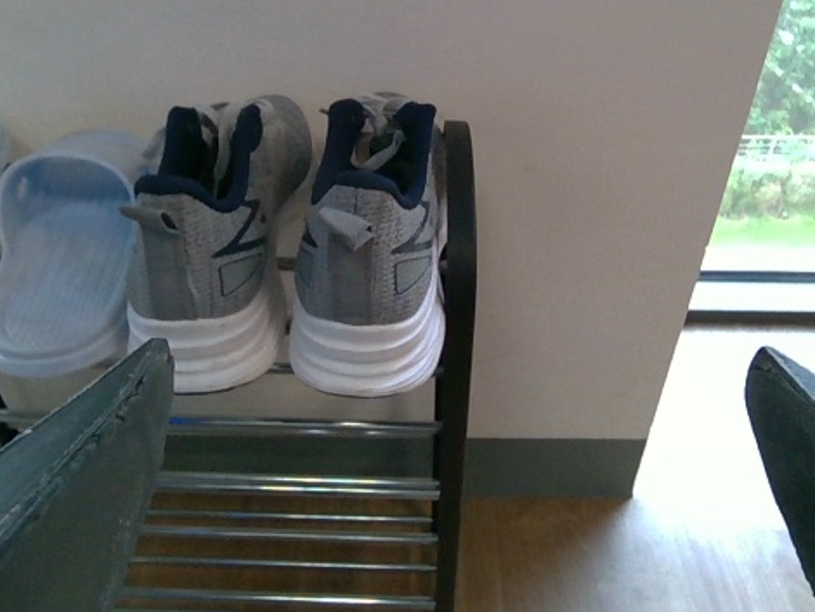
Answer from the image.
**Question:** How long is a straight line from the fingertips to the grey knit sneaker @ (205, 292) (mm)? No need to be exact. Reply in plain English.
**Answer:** Close to 281 mm.

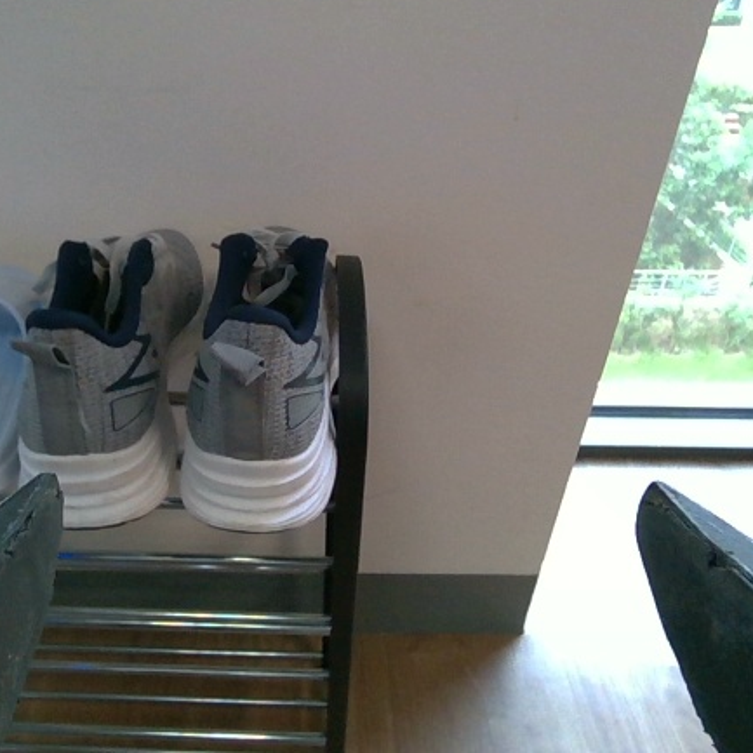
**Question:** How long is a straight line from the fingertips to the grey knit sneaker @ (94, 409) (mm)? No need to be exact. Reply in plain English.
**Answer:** Close to 279 mm.

